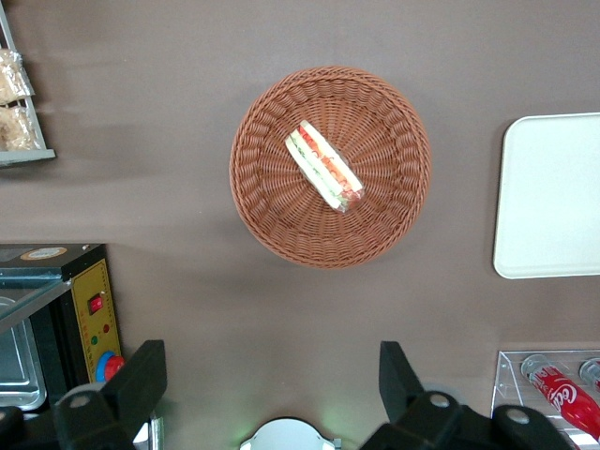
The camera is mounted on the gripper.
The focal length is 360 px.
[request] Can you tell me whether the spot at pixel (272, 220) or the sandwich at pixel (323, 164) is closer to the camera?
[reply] the sandwich
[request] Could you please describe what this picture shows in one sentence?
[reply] A wrapped sandwich sits in a woven basket on a grey-brown surface, with a pale tray, red-labelled drink bottles, a black and yellow appliance and other wrapped food around it, and dark gripper parts at the bottom edge.
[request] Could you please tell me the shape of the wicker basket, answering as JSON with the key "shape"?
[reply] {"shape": "round"}
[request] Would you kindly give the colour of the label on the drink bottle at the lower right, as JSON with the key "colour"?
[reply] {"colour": "red"}
